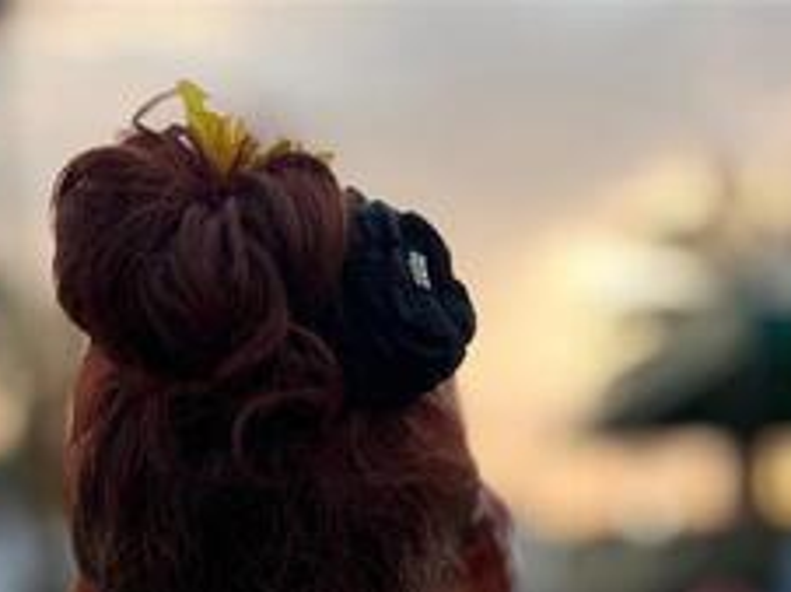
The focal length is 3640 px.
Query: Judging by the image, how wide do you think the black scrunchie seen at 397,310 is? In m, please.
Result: 0.080 m or so.
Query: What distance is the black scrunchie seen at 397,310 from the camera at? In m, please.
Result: 1.421 m or so.
